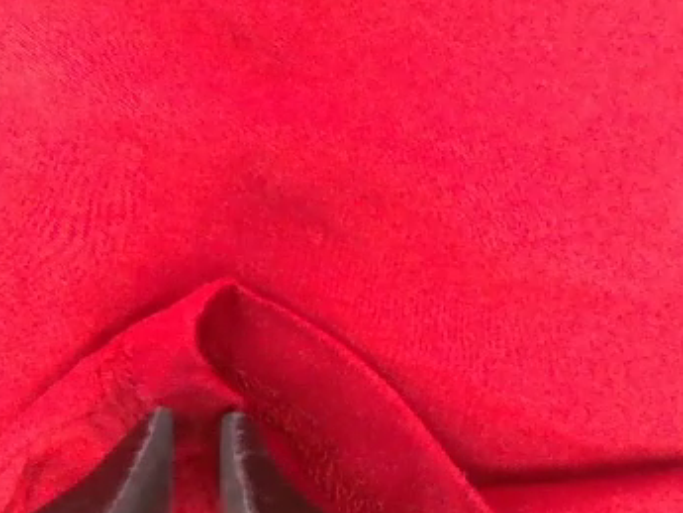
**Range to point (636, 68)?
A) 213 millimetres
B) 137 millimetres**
B)

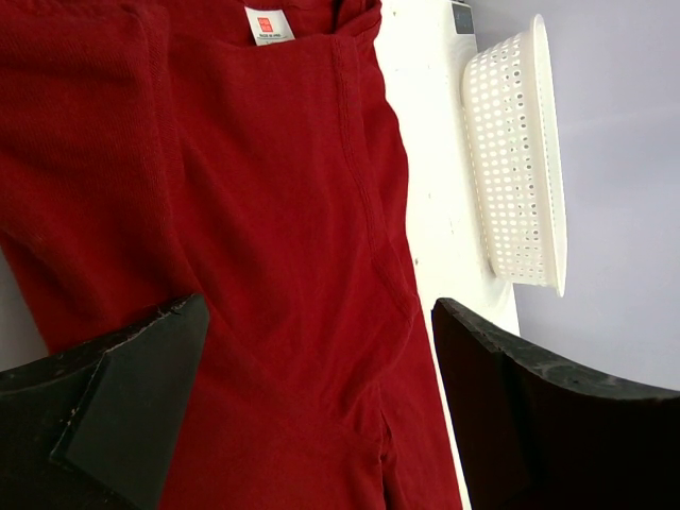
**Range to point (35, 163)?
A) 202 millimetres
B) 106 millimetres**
B)

